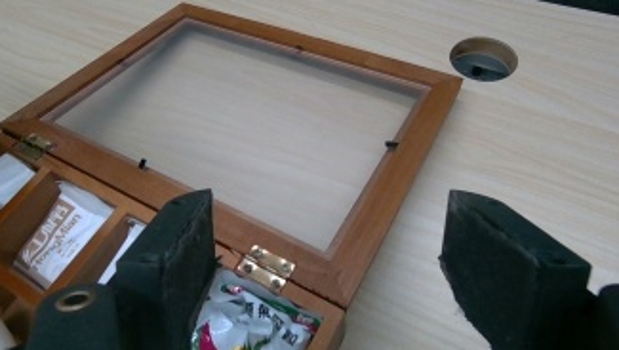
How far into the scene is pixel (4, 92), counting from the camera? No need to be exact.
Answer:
~36 centimeters.
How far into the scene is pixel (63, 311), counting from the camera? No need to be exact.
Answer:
~6 centimeters.
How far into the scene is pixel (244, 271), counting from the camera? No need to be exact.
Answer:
~19 centimeters.
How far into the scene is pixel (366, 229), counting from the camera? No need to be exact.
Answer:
~21 centimeters.
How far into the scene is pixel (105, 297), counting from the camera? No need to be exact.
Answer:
~6 centimeters.
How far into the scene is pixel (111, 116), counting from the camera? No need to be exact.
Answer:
~33 centimeters.
